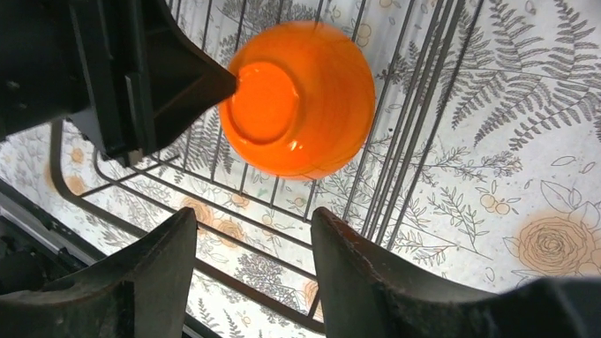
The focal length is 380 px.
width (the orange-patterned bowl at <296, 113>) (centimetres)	9.1
